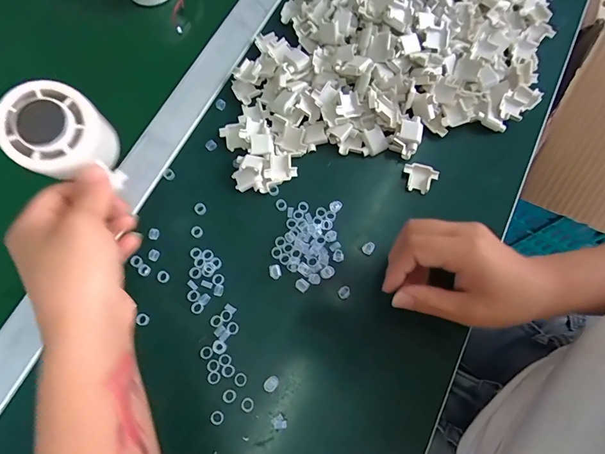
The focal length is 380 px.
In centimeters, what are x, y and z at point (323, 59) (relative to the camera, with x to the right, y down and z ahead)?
(2.1, -16.5, 37.2)

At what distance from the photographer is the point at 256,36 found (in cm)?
39.4

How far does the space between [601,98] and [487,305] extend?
1.160 feet

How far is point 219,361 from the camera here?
0.298m

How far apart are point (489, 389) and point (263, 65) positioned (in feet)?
1.206

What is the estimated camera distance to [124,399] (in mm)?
203

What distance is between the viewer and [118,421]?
194 mm

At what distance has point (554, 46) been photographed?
39.0 cm

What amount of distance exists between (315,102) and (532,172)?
0.285m

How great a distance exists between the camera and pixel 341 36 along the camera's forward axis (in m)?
0.366

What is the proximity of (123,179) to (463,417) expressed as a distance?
1.133ft

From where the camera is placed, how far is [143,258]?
325 millimetres

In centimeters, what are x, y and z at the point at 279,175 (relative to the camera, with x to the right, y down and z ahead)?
(-2.1, -4.7, 34.4)

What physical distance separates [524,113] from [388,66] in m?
0.137

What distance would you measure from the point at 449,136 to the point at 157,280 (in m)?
0.294

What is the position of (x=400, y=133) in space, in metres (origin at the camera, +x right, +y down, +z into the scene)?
(0.089, -0.085, 0.341)

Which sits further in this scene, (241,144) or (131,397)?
(241,144)

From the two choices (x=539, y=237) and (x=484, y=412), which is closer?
(x=484, y=412)

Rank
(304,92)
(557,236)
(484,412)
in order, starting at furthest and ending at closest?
(557,236) > (304,92) > (484,412)

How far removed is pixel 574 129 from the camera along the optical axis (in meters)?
0.444

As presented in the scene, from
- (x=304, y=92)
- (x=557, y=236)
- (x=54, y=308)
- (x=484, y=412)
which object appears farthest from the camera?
(x=557, y=236)

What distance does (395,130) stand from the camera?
0.350m
